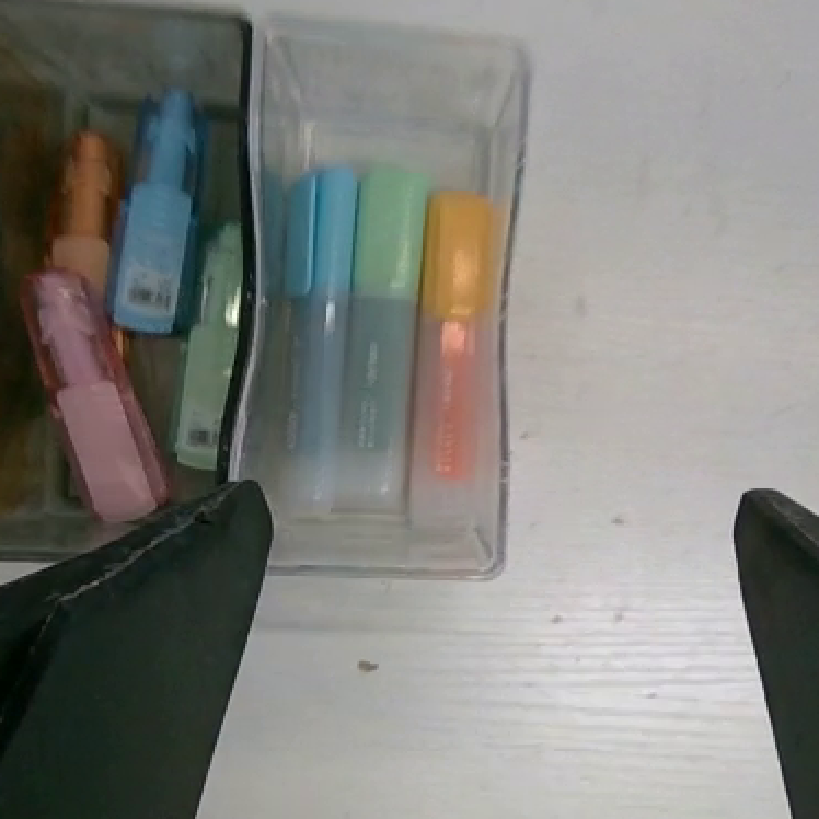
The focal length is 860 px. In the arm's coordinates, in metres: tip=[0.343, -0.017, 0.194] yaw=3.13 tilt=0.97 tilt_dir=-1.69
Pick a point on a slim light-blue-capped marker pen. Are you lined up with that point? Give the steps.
Slim light-blue-capped marker pen: at (318, 252)
Spot straight below the gripper: (448, 490)
Offset right in the image ~ -0.046 m
Offset up in the image ~ 0.080 m
Image right, in the arm's axes = (cos(yaw), sin(yaw)) = (cos(3.13), sin(3.13)) = (-1.000, 0.012)
Image up, in the arm's axes = (-sin(yaw), cos(yaw)) = (-0.012, -1.000)
Move = offset right * image right + offset up * image up = -0.046 * (-1.000, 0.012) + 0.080 * (-0.012, -1.000) = (0.045, -0.081) m
New position = tip + move = (0.343, -0.017) + (0.045, -0.081) = (0.388, -0.098) m
Length of the move = sqrt(0.045**2 + (-0.081)**2) = 0.093 m
Lined up (within 0.02 m)? 0.093 >= 0.02, so no
